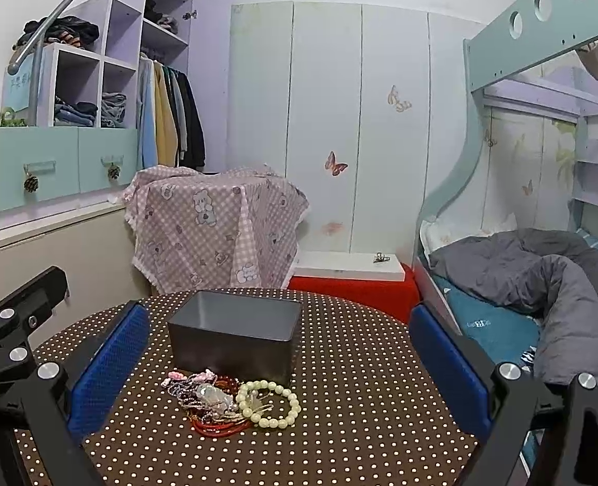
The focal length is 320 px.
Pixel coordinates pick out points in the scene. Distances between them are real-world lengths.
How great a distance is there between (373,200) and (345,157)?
278 millimetres

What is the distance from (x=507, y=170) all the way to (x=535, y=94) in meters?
0.517

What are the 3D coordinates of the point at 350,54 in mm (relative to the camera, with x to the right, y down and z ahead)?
(297, -1021, 1529)

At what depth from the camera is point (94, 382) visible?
2.68 inches

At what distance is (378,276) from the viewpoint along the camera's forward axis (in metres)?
1.523

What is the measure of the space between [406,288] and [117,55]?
1.743 meters

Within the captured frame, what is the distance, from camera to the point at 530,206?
158.4 cm

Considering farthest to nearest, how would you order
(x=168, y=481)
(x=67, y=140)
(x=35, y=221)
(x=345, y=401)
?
(x=67, y=140), (x=35, y=221), (x=345, y=401), (x=168, y=481)

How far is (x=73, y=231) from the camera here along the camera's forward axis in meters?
0.819

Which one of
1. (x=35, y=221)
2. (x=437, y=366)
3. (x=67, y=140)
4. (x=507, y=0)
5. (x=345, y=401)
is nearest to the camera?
(x=437, y=366)

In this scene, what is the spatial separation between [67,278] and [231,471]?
34.27 inches

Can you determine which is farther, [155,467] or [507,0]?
[507,0]

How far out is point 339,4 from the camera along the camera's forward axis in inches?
57.02

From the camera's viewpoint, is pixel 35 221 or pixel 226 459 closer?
pixel 226 459

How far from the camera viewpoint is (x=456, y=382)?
80 millimetres

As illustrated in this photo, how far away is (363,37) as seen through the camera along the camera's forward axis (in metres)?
1.490

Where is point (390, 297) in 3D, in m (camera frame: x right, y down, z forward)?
(0.438, 0.267, 1.494)

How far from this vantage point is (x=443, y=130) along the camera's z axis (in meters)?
1.573

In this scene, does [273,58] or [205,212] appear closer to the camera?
[205,212]

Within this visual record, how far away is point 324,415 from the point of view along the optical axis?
0.963 ft

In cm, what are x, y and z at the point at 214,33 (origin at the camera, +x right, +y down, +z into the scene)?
(-46.8, -117.8, 149.4)

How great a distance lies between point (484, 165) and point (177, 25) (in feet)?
6.472

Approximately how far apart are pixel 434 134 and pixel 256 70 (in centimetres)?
105.6
